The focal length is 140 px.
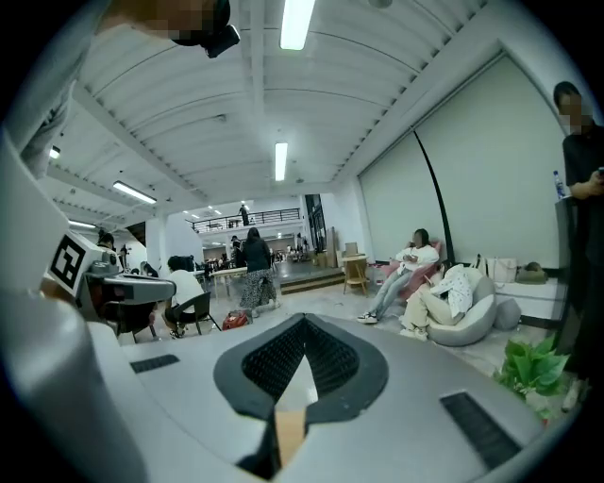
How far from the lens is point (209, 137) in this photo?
1.640 m

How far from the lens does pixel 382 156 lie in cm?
230.8

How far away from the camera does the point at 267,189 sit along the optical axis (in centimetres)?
383.6

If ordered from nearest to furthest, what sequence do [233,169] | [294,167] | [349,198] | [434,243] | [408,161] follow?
[434,243] → [408,161] → [233,169] → [294,167] → [349,198]

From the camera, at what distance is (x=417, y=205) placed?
1852mm

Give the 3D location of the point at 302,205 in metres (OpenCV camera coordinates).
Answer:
(-0.050, -1.492, 5.386)

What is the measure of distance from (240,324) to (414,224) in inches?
109.00

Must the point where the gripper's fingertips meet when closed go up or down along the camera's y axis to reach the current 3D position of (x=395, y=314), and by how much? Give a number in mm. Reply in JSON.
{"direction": "down", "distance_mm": 864}

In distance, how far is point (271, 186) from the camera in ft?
12.197

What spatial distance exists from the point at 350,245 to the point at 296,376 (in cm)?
324.6

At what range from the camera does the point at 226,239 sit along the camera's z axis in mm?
4901

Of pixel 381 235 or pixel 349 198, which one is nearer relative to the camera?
pixel 381 235

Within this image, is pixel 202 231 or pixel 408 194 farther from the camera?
pixel 202 231

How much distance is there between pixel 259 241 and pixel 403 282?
2.186 meters

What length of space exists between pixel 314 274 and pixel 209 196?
12.303 ft

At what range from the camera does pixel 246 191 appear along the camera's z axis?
12.343 feet

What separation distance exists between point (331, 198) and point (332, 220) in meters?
0.716

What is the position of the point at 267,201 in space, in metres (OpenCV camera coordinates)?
(-1.377, -1.620, 5.231)

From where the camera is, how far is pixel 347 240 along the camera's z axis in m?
3.890

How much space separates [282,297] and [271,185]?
2.899m

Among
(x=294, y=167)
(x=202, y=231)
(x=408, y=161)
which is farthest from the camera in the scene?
(x=202, y=231)

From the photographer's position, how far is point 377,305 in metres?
1.539

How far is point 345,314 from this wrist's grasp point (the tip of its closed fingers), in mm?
2117

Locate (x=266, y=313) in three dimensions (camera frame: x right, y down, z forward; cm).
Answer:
(-64.5, 121.2, 230.3)

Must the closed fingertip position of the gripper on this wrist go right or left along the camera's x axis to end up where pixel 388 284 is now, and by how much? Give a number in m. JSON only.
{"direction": "right", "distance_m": 1.065}

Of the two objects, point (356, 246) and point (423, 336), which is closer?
point (423, 336)

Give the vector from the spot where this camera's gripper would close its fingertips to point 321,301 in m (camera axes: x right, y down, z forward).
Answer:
(0.335, 1.024, 2.457)
